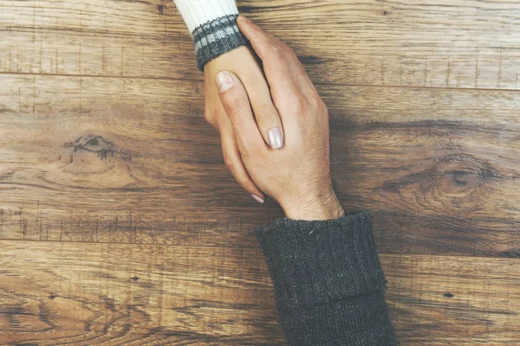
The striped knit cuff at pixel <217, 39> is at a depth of 71.9 cm.
